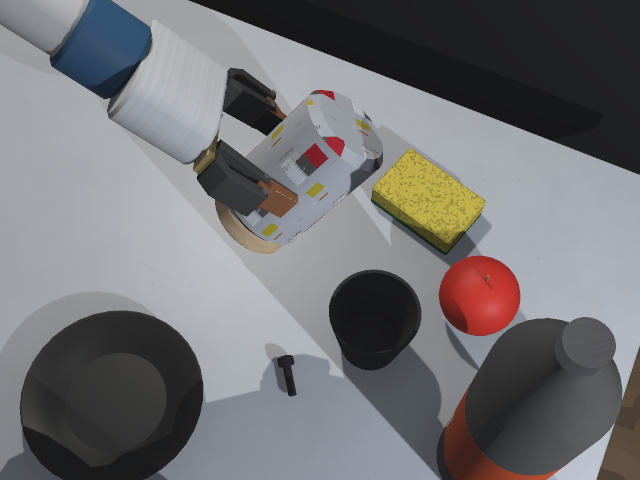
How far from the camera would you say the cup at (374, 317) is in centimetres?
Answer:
81.0 centimeters
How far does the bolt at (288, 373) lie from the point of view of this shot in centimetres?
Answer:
77.8 centimeters
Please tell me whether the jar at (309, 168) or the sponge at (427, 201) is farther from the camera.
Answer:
the sponge
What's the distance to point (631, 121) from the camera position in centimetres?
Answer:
105.6 centimeters
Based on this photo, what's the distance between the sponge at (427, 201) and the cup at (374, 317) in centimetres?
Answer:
12.6 centimeters
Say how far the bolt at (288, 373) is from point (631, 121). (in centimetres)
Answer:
56.4 centimeters
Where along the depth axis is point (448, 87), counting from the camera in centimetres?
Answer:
115.9 centimeters
